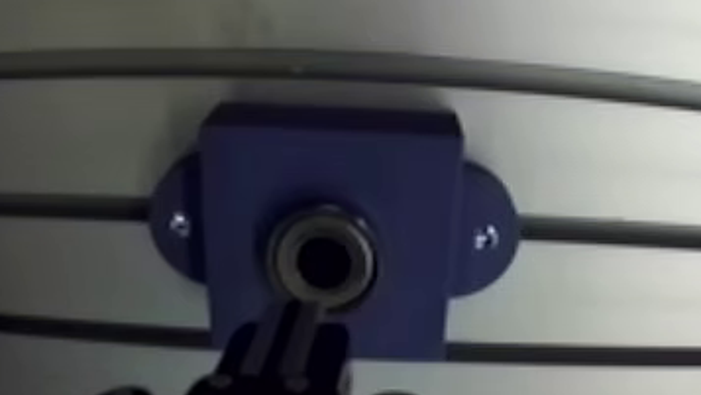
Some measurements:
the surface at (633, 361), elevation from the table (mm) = 0
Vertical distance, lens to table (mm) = 226
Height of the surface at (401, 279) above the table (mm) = 25
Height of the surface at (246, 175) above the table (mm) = 24
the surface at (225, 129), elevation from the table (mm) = 24
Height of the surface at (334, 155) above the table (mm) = 24
